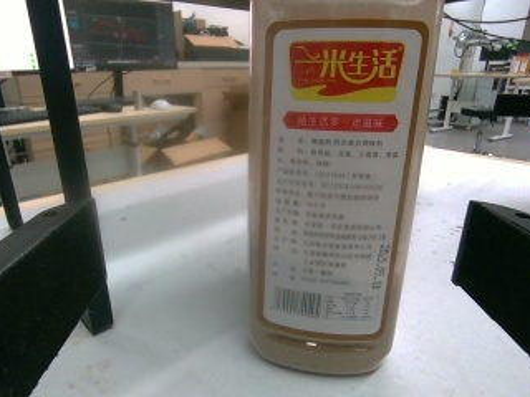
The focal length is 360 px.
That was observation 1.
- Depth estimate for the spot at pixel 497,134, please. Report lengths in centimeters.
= 406.9
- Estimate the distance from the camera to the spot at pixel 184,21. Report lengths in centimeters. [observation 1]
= 287.1
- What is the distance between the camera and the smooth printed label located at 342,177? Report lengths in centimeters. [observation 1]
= 14.2
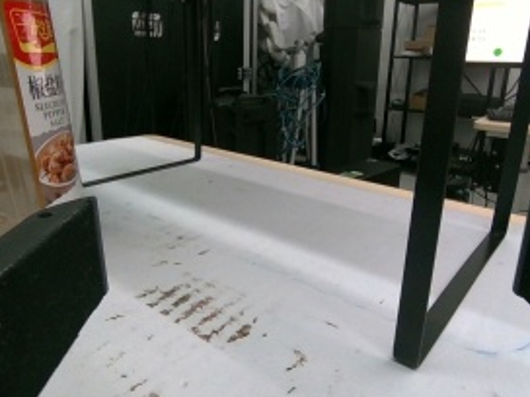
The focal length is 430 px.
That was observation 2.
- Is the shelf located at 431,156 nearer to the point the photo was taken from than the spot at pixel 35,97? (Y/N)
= Y
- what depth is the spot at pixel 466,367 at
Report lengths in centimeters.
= 19.4
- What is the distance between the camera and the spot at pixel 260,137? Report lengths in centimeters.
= 187.0
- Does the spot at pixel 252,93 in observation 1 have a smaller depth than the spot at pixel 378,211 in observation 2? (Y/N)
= Y
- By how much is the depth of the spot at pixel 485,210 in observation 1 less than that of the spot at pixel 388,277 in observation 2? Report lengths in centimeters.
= 18.5
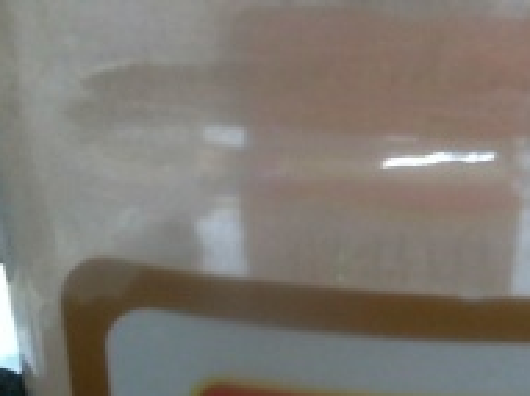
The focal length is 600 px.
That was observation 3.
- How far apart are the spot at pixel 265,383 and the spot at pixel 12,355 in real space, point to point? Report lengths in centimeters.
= 27.6
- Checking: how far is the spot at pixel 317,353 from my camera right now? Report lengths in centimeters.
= 5.2
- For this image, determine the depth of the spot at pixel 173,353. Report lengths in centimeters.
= 5.6
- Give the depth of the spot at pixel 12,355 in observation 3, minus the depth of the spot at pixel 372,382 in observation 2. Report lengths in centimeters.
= 11.1
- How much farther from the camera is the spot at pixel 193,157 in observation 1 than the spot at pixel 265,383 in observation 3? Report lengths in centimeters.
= 231.5
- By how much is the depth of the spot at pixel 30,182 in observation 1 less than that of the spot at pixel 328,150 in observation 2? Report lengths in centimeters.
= 48.5
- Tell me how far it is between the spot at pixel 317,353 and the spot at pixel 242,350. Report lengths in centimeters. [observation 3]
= 0.7
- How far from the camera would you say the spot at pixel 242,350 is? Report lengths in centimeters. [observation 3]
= 5.4
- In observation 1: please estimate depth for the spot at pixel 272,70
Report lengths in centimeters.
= 13.5
